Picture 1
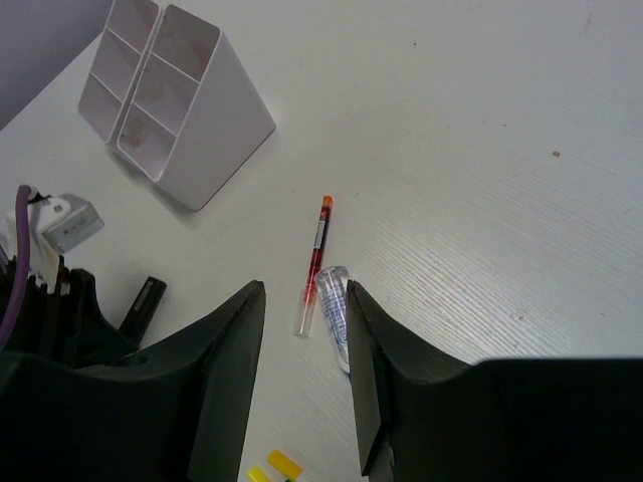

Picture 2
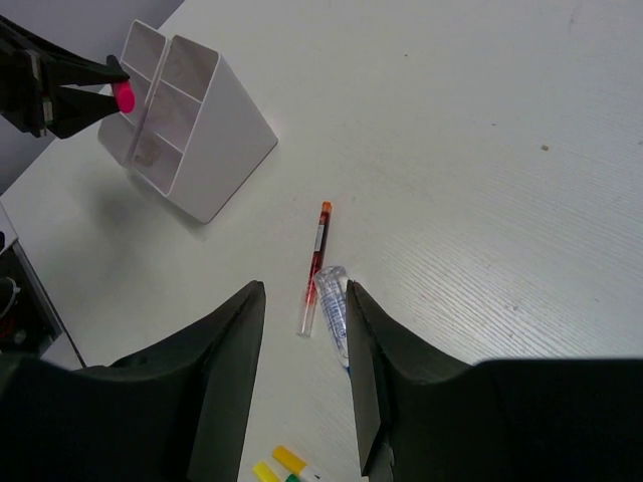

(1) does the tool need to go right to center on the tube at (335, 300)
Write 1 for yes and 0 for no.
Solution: 1
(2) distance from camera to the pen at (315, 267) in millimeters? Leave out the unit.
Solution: 395
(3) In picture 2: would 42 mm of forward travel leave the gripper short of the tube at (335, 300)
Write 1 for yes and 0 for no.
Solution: 1
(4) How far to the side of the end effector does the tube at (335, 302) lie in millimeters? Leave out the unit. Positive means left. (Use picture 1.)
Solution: -17
